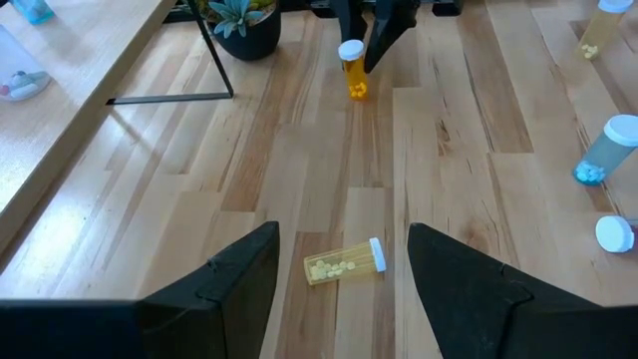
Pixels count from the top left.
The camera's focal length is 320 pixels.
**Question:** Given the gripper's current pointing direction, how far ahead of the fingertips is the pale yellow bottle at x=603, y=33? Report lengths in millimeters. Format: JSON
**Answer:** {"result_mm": 295}

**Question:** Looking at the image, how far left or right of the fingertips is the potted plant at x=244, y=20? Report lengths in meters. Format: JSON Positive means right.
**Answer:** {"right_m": -0.106}

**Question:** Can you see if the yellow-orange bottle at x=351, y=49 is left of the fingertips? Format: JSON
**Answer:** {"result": false}

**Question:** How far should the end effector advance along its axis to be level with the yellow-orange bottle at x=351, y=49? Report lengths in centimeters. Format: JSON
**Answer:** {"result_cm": 25.1}

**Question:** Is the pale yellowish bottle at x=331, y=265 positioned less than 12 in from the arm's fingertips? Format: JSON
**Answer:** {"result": true}

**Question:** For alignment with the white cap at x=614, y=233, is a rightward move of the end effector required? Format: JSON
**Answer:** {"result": true}

